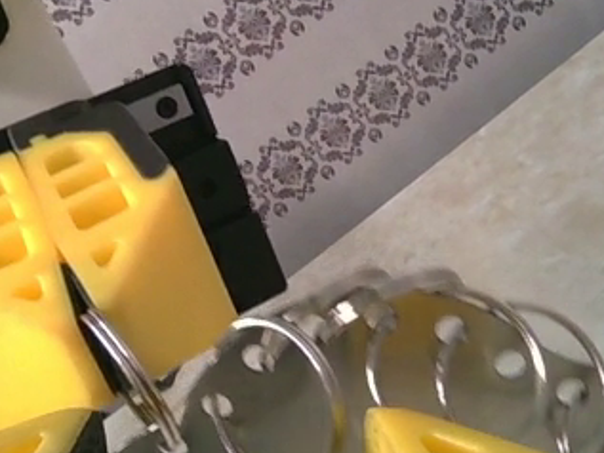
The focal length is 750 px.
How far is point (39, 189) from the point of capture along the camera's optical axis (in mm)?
139

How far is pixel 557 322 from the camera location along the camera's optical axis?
17.97 inches

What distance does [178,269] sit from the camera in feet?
0.409

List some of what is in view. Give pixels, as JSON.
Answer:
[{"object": "keyring", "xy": [460, 354]}]

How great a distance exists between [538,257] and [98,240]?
0.437 meters

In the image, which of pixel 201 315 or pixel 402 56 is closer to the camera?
pixel 201 315

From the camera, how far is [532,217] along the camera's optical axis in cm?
55.3

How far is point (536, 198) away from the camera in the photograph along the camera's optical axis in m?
0.569

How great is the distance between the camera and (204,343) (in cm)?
12.8

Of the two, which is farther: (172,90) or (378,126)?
(378,126)

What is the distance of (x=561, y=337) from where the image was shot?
44.6 centimetres

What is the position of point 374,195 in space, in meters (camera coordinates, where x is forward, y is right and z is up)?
(0.768, 0.071, 0.033)

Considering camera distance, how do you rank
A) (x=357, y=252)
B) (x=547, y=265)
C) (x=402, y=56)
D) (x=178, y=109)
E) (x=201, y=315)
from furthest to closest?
(x=402, y=56), (x=357, y=252), (x=547, y=265), (x=178, y=109), (x=201, y=315)

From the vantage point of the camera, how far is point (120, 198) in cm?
13.4

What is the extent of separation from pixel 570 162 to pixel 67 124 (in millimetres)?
488

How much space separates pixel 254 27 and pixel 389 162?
193 millimetres

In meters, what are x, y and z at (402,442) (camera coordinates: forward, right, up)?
(0.082, 0.010, -0.023)

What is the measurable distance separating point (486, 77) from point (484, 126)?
6.8 centimetres
